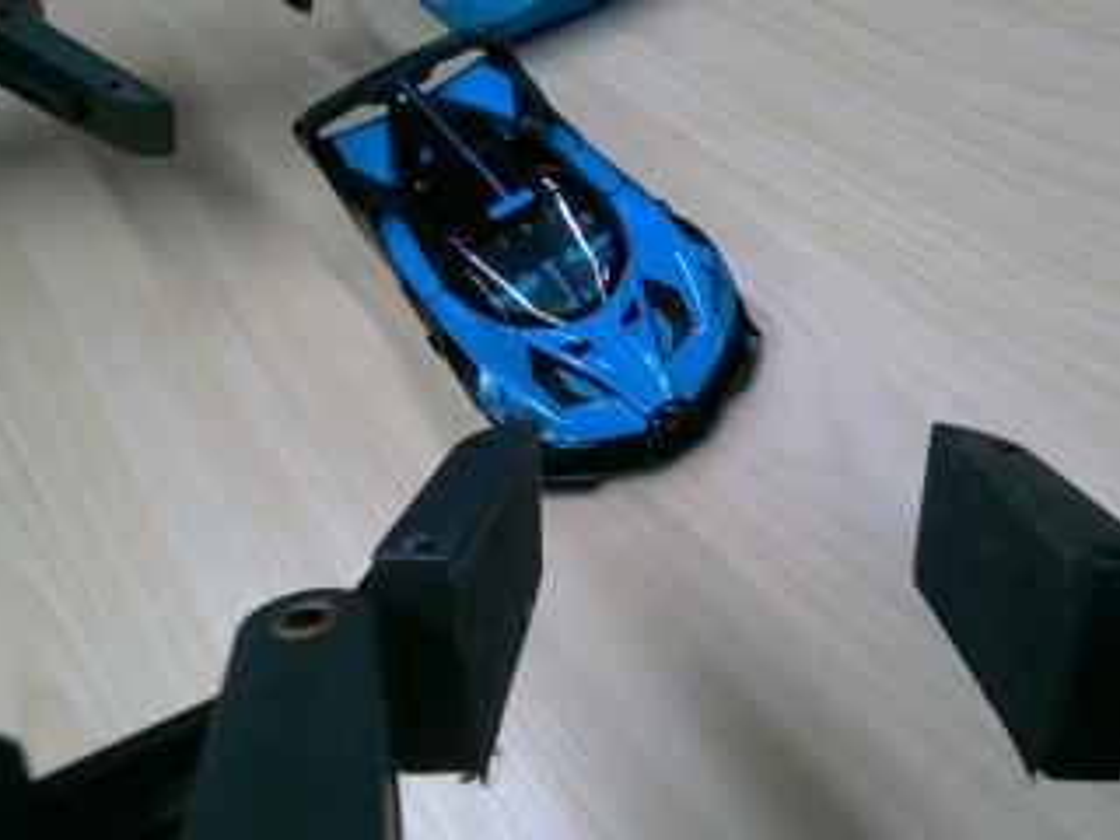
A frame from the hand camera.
width check, the toy car located at [568, 288] vs 4.6 in: is it wider
True or false?
False.
